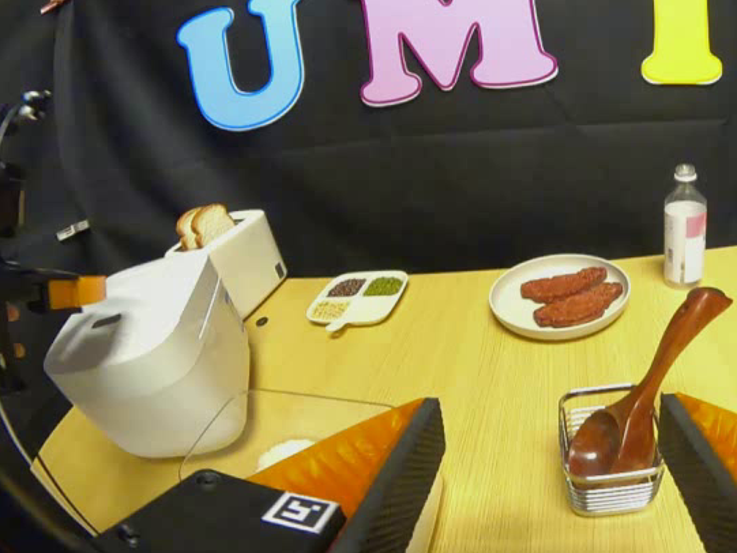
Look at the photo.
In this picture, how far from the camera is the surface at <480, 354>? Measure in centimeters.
53.4 centimeters
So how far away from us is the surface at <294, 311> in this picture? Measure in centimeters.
78.3 centimeters
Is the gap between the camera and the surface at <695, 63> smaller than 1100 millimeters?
yes
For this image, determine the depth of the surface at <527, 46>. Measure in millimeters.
600 millimeters
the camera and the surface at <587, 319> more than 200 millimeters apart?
yes
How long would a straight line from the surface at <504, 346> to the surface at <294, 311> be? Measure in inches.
15.5 inches
